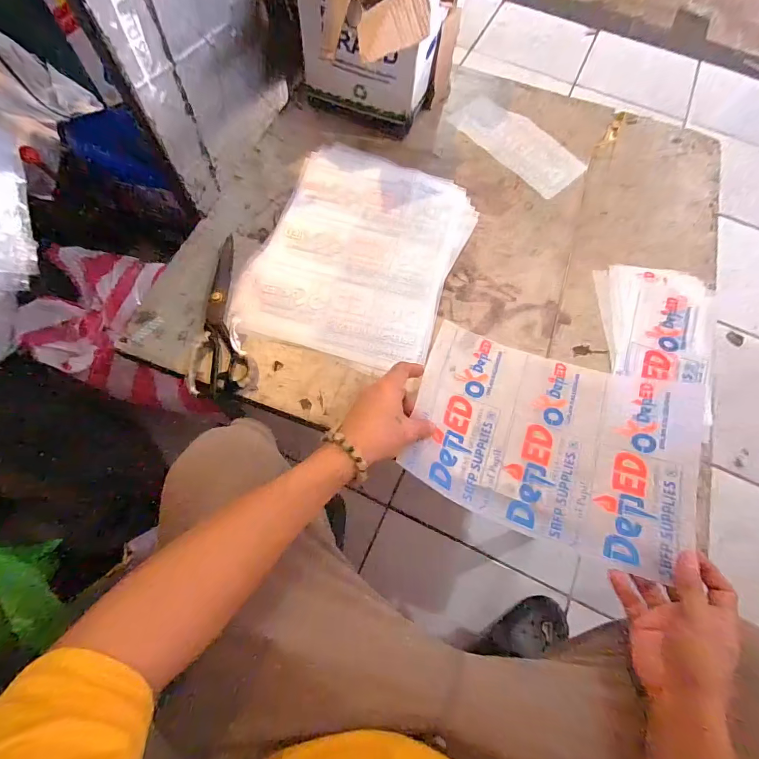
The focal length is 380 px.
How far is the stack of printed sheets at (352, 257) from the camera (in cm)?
56.2
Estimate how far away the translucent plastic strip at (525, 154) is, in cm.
67.9
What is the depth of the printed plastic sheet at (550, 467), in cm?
45.8
